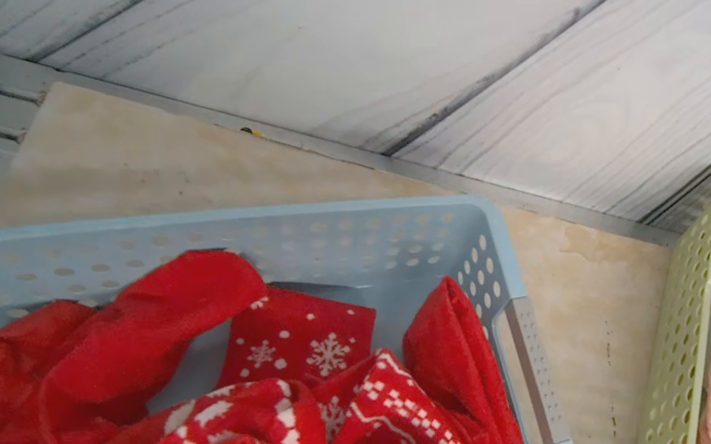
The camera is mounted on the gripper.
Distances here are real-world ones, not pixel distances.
d(point column 436, row 341, point column 53, row 154): 0.27 metres
point column 436, row 341 range from camera: 0.30 metres
point column 198, row 376–point column 352, row 23 distance: 0.22 metres
point column 460, row 104 distance from lens: 0.40 metres
point column 198, row 376 distance from viewpoint: 0.34 metres
